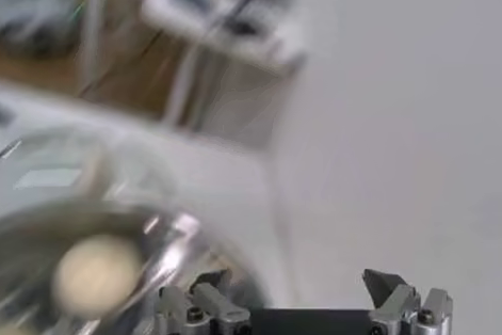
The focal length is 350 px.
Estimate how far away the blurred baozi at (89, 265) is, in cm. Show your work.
Real size ~ 7.6 cm
Endpoints: (74, 245), (118, 304)
Apparent size = sqrt((118 - 74)**2 + (304 - 245)**2) = 74 px
Depth = focal length * real size / apparent size = 350 * 7.6 / 74 = 35.9 cm
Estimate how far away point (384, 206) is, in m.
0.49
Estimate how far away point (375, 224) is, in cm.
49.7
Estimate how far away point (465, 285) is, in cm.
35.3
